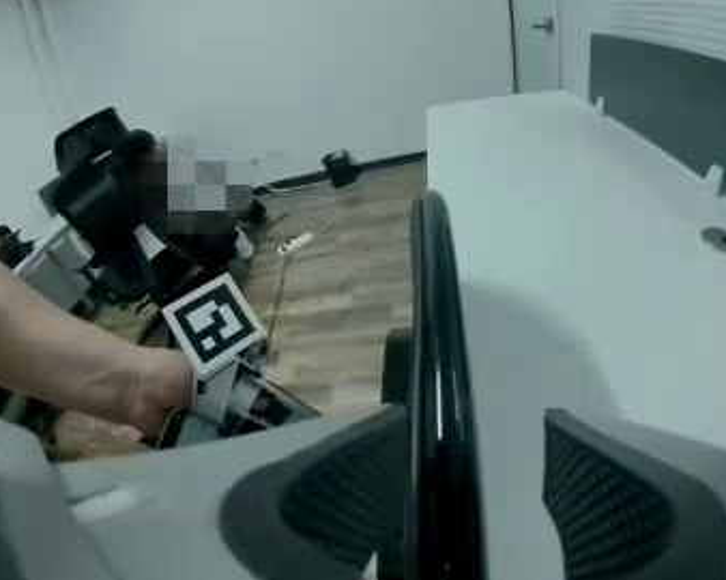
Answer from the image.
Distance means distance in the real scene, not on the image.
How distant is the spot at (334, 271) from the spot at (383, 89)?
Around 4.7ft.

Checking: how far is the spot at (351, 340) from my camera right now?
Roughly 4.8ft from the viewpoint.

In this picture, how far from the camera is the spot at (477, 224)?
I'd estimate 1.7ft.

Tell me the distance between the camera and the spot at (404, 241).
6.1ft or so.

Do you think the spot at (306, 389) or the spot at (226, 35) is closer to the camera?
The spot at (306, 389) is the nearer one.

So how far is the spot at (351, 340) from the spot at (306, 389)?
That's roughly 0.9ft.

